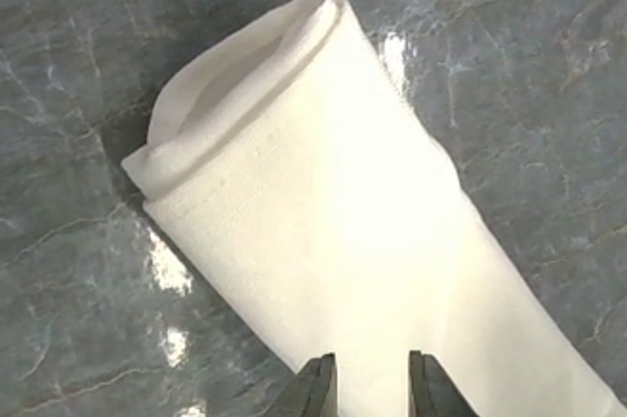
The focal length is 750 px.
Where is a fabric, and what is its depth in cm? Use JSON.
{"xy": [298, 181], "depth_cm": 21.9}
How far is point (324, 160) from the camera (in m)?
0.220
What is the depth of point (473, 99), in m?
0.286
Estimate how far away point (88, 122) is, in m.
0.213
